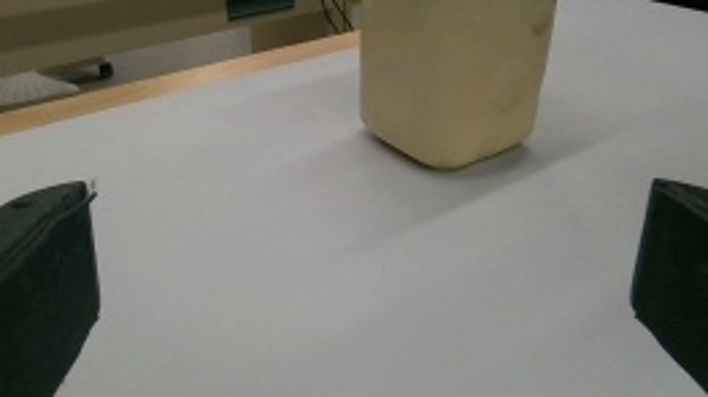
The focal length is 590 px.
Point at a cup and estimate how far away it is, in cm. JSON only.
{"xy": [458, 49], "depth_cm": 28.0}
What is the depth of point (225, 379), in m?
0.20
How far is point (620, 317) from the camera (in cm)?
22.3
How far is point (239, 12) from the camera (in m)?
1.59
